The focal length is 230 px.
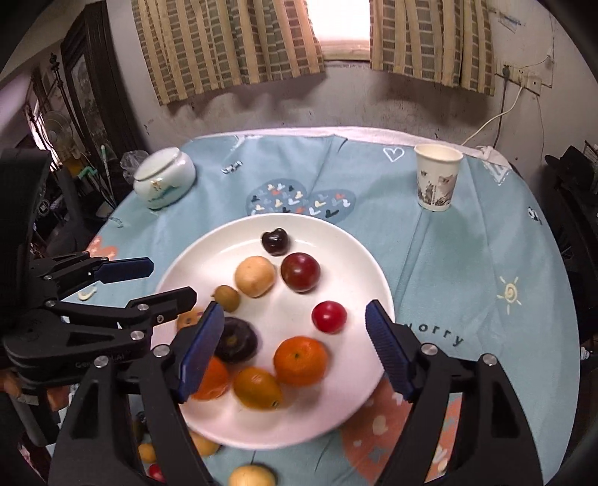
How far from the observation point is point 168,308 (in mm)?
121

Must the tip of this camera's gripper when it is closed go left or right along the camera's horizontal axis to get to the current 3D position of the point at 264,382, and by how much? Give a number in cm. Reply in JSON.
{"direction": "left", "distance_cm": 2.6}

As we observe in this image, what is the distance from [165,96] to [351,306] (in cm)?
131.0

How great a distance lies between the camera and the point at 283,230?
0.870ft

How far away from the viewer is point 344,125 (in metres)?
0.888

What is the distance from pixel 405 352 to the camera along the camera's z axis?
0.240 ft

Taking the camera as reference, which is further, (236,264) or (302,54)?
(302,54)

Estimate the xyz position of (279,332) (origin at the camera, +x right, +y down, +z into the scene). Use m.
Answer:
(-0.017, 0.086, 0.214)

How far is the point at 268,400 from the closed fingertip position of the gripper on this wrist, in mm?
87

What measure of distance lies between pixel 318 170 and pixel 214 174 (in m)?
0.211

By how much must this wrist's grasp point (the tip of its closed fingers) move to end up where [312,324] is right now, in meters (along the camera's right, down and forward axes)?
(0.015, 0.041, 0.085)

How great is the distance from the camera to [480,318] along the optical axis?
17.5 centimetres

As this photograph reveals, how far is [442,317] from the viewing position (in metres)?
0.192

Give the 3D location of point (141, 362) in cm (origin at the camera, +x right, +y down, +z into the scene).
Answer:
(-5.7, 4.3, 6.2)

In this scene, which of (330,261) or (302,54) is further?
(302,54)

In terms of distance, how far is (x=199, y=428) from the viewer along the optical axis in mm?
132

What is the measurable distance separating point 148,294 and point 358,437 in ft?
0.987

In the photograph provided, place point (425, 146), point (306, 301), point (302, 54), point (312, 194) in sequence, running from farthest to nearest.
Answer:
1. point (302, 54)
2. point (312, 194)
3. point (425, 146)
4. point (306, 301)

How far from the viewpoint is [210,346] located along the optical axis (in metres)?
0.093

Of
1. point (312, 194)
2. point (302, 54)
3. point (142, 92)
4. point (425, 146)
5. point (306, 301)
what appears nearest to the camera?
point (306, 301)

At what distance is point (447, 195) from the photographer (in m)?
0.262

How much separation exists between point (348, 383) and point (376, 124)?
0.961 m

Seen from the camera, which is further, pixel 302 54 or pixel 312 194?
pixel 302 54

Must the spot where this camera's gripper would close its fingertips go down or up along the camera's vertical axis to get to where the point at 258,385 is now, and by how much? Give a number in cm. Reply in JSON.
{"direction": "down", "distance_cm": 7.2}

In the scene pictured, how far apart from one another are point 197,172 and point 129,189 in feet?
4.215

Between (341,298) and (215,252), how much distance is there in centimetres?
16.2

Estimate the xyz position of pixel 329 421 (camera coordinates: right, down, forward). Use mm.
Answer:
(25, 132, 133)
